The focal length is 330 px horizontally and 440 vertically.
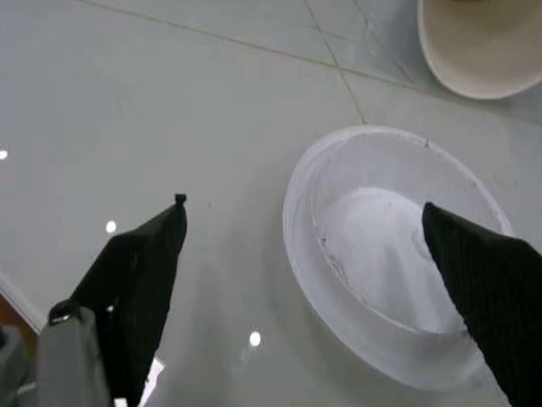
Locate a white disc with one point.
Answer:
(394, 252)

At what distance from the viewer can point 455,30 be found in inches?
8.93

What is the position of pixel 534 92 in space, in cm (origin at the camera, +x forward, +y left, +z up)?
(19.9, -16.1, 5.1)

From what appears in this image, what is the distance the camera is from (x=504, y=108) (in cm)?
19.3

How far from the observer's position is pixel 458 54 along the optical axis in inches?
8.31

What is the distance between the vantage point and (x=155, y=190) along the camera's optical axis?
0.150 m

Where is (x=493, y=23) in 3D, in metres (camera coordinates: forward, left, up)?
(0.233, -0.159, 0.096)

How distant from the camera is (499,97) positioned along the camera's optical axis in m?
0.192

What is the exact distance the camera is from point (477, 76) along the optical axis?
200 mm

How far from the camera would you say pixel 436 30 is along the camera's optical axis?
21.8 cm

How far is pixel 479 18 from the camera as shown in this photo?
237 millimetres
